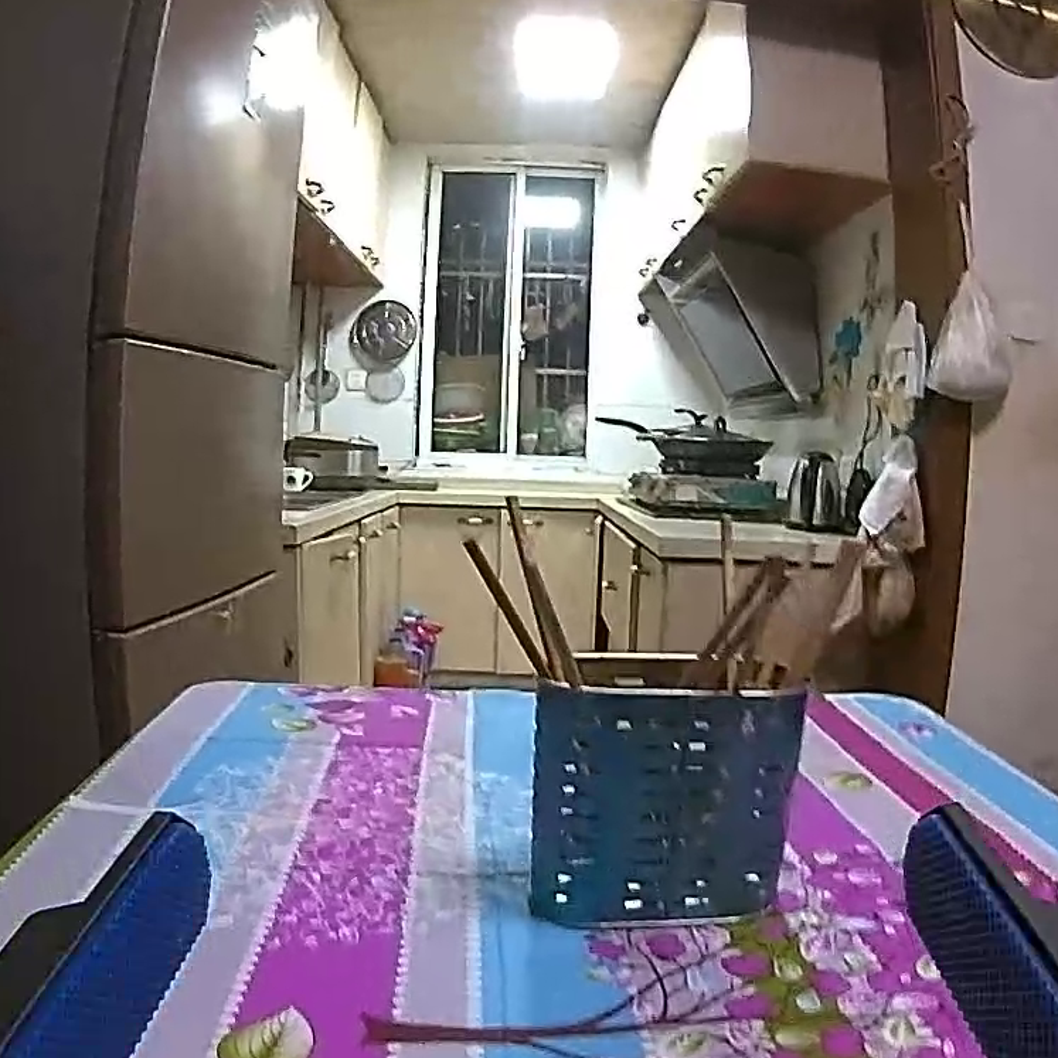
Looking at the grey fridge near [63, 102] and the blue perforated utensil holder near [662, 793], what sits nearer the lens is the blue perforated utensil holder.
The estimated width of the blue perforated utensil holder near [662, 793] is 14 centimeters.
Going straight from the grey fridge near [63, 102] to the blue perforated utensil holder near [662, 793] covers 107 centimeters.
